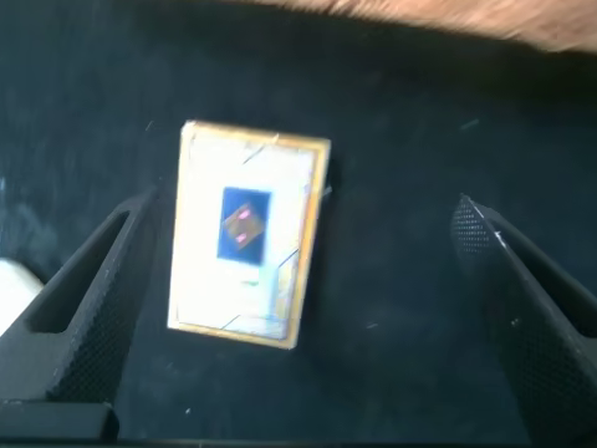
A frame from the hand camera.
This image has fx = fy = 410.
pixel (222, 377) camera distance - 0.217 metres
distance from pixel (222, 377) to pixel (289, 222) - 0.101 metres
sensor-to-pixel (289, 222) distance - 0.175 metres
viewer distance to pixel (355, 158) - 0.185 metres
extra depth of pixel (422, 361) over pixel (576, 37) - 0.044 metres
